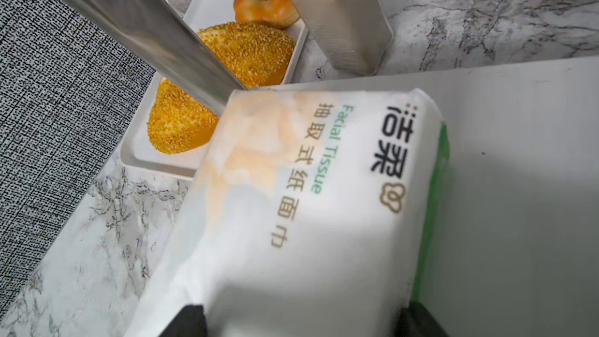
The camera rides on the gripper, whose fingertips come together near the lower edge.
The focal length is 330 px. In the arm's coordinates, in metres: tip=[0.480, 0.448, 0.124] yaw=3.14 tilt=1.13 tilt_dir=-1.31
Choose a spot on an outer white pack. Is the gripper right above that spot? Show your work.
Outer white pack: at (299, 235)
Where the gripper would land: (303, 327)
Gap right in the picture ~ 0.006 m
Gap up in the picture ~ 0.020 m
Picture right, in the arm's axes = (cos(yaw), sin(yaw)) = (cos(3.14), sin(3.14)) = (-1.000, 0.002)
Picture up, in the arm's axes = (-sin(yaw), cos(yaw)) = (-0.002, -1.000)
Move = gap right * picture right + gap up * picture up = 0.006 * (-1.000, 0.002) + 0.020 * (-0.002, -1.000) = (-0.006, -0.020) m
New position = tip + move = (0.480, 0.448) + (-0.006, -0.020) = (0.474, 0.428) m
Length of the move = sqrt((-0.006)**2 + (-0.020)**2) = 0.021 m
Lined up (within 0.02 m)? 0.021 >= 0.02, so no
